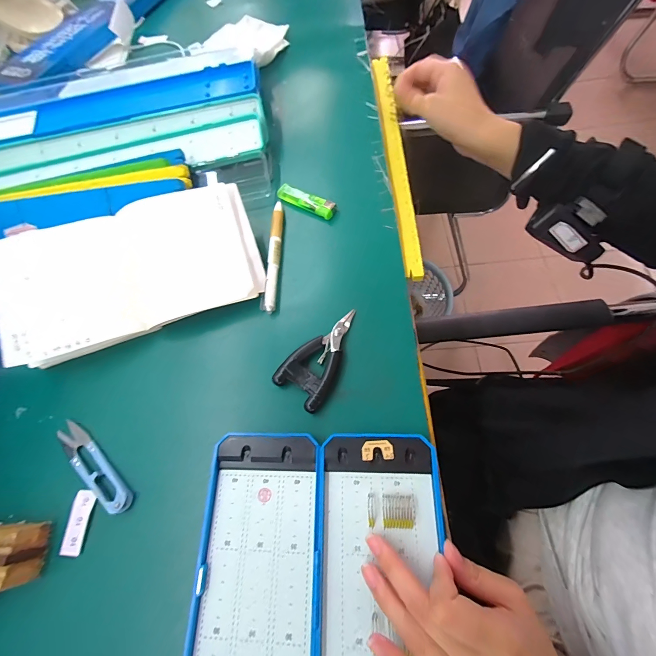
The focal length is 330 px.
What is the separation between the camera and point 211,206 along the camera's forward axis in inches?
13.05

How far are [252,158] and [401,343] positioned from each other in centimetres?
28.3

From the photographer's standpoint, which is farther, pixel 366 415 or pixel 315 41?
pixel 315 41

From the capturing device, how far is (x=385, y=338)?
1.004 ft

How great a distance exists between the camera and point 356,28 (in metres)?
0.506

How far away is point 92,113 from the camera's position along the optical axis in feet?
1.390

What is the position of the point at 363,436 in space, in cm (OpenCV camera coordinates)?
(2.8, 8.6, 25.8)

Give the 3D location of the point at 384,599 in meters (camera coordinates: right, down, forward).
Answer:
(0.036, 0.173, 0.208)

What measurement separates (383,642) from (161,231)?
0.378m

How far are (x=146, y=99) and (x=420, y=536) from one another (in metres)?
0.571

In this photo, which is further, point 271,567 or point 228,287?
point 228,287

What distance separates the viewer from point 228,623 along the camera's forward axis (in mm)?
226

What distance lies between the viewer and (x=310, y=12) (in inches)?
22.24

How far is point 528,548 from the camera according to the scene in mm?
302

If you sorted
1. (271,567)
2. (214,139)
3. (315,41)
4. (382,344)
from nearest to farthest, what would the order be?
(271,567) < (382,344) < (214,139) < (315,41)

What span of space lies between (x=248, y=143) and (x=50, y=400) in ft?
1.154

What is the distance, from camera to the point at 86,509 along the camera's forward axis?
269 millimetres

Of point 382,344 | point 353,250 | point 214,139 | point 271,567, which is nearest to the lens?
point 271,567

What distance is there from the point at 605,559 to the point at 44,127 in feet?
2.460

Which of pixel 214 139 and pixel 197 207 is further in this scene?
pixel 214 139

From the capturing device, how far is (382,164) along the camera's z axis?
0.371m

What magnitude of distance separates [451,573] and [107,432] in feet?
0.985

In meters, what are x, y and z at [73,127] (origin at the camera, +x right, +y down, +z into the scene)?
(-0.330, -0.261, 0.423)
